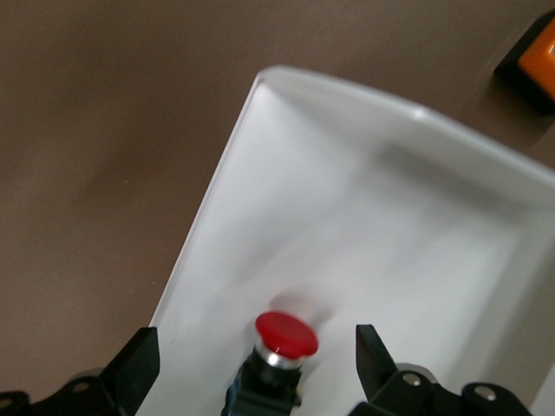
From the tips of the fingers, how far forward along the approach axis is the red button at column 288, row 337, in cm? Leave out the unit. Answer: 2.2
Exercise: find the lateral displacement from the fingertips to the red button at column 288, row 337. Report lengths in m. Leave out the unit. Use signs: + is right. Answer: 0.016
